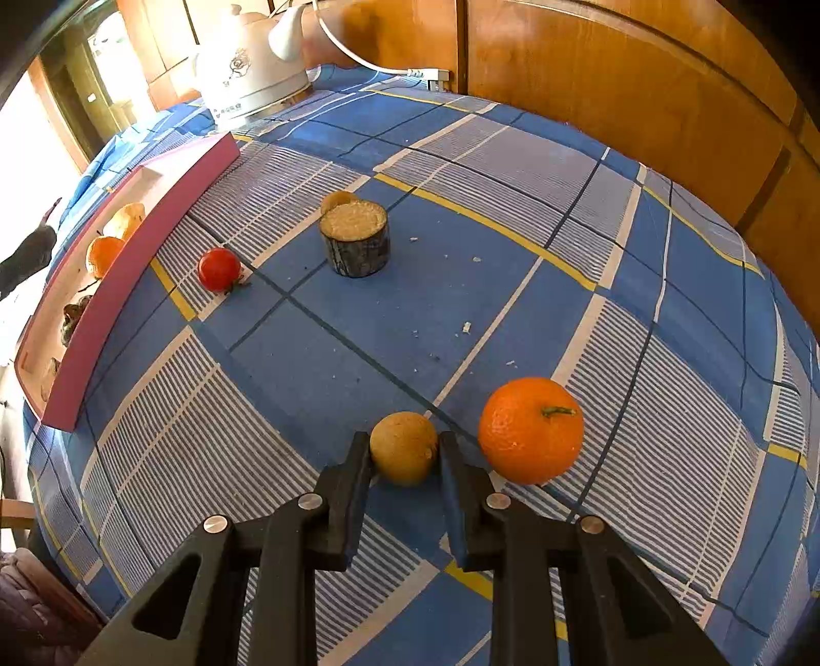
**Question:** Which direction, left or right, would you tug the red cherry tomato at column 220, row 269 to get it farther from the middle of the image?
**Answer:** left

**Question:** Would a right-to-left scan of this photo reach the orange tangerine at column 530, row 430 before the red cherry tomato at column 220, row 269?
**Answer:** yes

